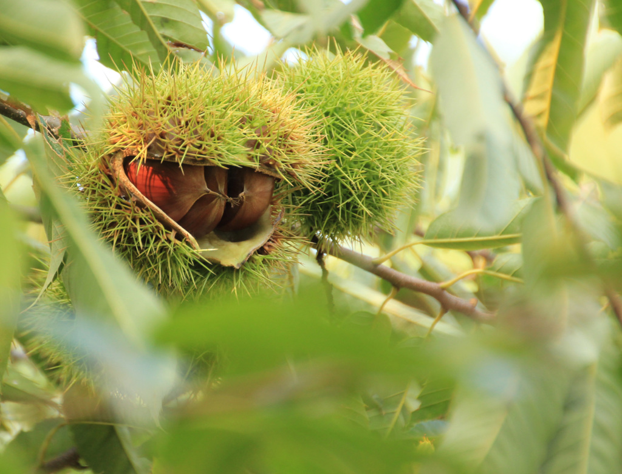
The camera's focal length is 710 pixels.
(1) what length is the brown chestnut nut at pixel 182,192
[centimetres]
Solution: I'd guess 3.0 cm.
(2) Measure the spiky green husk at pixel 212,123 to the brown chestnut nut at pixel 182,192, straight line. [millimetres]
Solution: About 20 mm apart.
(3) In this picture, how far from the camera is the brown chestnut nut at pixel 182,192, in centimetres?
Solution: About 19.1 cm from the camera.
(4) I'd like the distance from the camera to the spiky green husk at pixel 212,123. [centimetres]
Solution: Looks like 19.1 cm.
